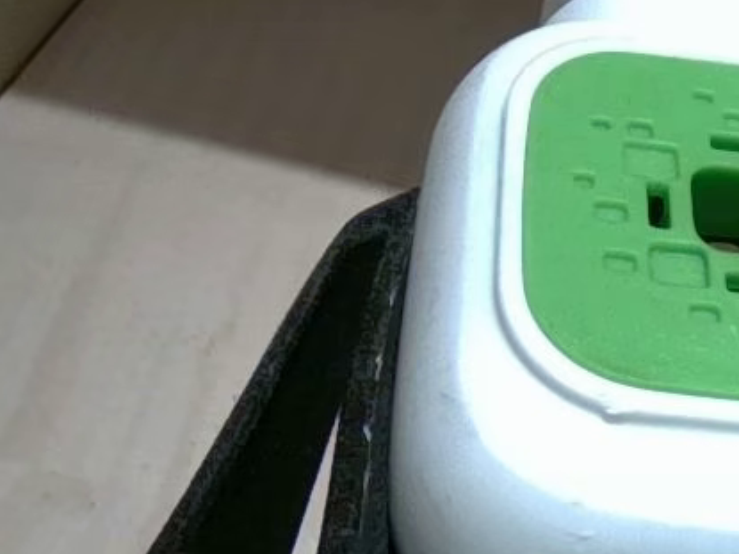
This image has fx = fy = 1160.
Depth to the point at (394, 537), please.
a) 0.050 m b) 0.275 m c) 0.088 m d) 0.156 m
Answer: c
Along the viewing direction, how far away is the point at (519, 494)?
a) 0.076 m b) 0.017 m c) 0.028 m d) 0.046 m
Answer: a
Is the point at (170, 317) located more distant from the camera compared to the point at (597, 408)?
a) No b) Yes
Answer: b
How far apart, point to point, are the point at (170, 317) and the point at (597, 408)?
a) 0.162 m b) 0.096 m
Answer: a
